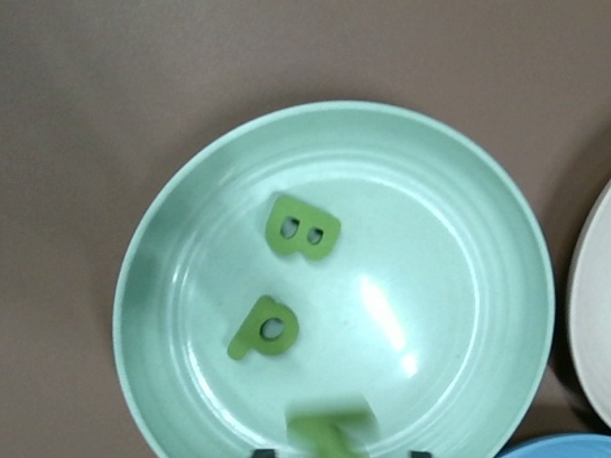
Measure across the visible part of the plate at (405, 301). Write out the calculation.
True size ≈ 19.4 cm
Edge pixels: (135, 420), (528, 209)
Size in the image = sqrt((528 - 135)^2 + (420 - 209)^2) = 446 px
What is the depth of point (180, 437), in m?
0.226
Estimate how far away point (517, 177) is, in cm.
25.7
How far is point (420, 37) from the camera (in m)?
0.230
